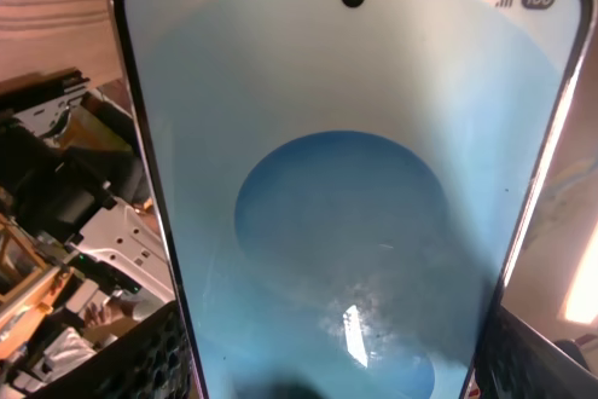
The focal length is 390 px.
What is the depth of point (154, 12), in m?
0.06
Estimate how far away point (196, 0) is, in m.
0.06
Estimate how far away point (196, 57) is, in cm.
6.4
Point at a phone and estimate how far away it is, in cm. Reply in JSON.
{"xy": [352, 90], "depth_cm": 6.6}
